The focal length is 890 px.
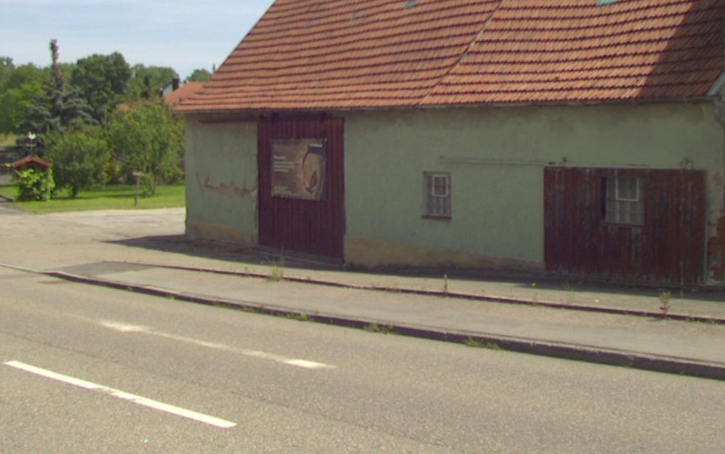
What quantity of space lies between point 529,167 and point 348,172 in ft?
17.8

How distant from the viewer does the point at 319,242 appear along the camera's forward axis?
21.9m

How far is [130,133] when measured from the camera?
163 ft

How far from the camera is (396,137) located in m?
19.2

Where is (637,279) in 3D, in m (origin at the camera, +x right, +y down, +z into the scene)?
(4.53, 0.82, 15.06)

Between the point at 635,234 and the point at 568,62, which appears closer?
the point at 635,234

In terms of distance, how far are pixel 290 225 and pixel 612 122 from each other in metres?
9.93

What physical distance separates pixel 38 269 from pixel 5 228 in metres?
20.9

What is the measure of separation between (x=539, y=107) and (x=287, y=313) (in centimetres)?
690

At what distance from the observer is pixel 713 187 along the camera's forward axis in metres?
14.0

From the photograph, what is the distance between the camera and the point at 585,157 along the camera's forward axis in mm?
15675

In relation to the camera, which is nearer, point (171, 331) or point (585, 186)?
point (171, 331)

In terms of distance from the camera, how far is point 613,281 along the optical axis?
15.4m

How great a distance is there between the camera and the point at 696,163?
46.5 ft

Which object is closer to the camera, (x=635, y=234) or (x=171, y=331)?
(x=171, y=331)

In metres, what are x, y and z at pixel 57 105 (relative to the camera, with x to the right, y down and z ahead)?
(-22.79, -8.78, 64.39)

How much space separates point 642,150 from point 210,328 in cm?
802

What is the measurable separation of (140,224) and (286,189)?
1687 cm

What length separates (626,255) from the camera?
15190mm

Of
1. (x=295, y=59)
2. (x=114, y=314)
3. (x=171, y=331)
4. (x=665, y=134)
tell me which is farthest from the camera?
(x=295, y=59)

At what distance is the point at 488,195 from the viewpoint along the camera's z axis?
17.4m

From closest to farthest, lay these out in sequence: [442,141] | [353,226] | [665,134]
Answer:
[665,134]
[442,141]
[353,226]

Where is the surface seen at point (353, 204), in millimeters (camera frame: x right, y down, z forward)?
(-231, -508, 20756)
